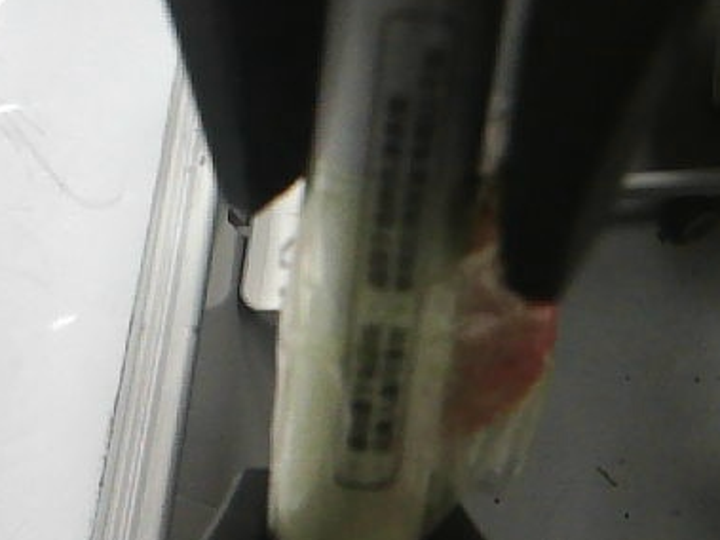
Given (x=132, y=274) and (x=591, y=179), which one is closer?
(x=591, y=179)

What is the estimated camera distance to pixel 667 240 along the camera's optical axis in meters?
1.13

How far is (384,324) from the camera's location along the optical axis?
0.271ft

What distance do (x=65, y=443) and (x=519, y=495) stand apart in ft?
2.85

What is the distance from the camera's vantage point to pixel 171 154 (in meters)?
0.29

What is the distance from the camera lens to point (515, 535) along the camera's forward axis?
41.00 inches

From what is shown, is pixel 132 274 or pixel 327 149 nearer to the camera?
pixel 327 149

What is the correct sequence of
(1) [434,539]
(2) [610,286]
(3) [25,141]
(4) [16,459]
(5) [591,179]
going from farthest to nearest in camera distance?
(2) [610,286] > (3) [25,141] > (4) [16,459] > (1) [434,539] > (5) [591,179]

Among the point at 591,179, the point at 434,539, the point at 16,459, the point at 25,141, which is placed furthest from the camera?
the point at 25,141

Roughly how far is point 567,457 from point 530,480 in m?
0.05

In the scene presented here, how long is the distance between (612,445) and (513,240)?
1.03 m

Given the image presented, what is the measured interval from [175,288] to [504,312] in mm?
196

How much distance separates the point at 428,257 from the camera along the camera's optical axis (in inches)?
3.16

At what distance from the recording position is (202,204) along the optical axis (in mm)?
288

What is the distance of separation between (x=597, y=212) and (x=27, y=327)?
0.688ft

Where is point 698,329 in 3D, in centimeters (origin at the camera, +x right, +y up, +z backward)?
(38.4, -6.8, -107.8)

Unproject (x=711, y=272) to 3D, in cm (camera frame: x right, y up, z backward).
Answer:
(40.7, -0.3, -109.9)

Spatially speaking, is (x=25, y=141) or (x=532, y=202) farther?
(x=25, y=141)

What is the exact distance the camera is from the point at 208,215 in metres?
0.29

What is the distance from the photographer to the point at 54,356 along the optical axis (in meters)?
0.26

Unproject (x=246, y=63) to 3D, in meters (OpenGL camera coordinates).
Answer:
(-0.009, 0.016, -0.075)

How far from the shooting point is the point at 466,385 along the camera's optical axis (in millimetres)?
95
